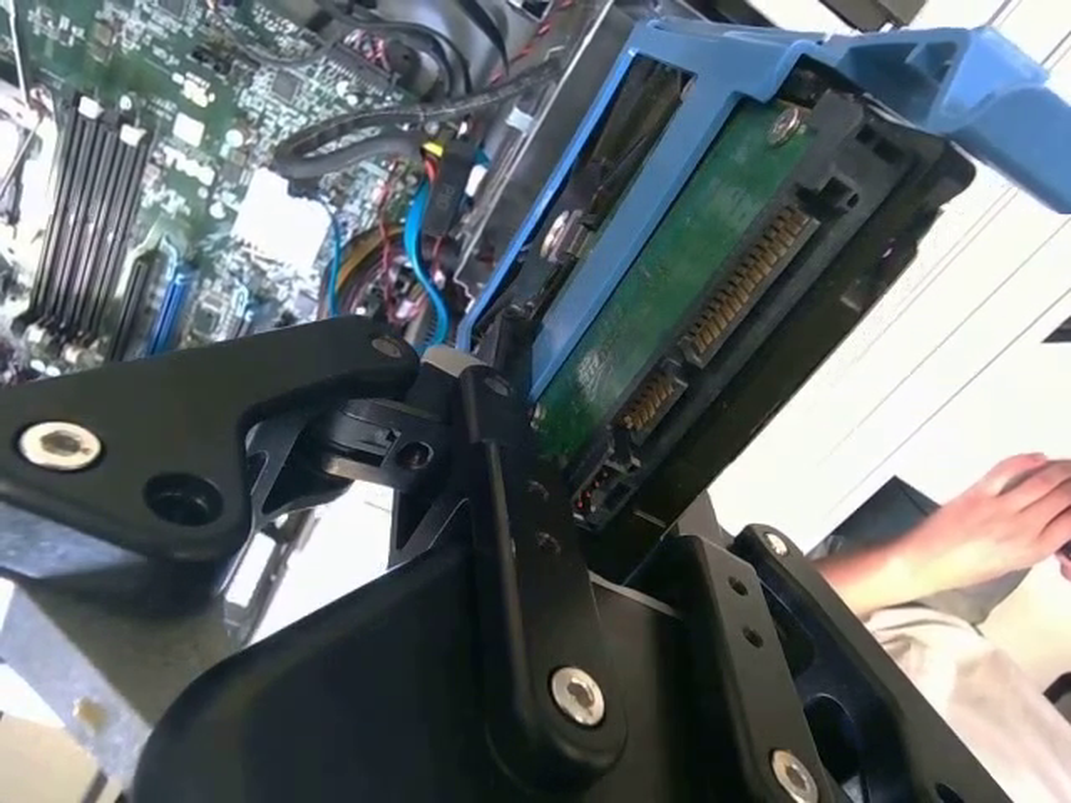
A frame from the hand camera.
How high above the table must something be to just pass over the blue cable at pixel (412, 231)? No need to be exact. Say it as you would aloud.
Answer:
Eleven centimetres.
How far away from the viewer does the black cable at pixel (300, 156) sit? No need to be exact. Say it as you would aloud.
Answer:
Twenty centimetres.
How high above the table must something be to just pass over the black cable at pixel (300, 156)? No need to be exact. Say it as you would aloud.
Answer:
Seventeen centimetres.
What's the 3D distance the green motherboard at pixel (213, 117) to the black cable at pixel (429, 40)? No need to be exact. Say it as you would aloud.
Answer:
Twelve centimetres.
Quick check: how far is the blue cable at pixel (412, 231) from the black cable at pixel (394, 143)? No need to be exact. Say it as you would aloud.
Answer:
Nine centimetres.
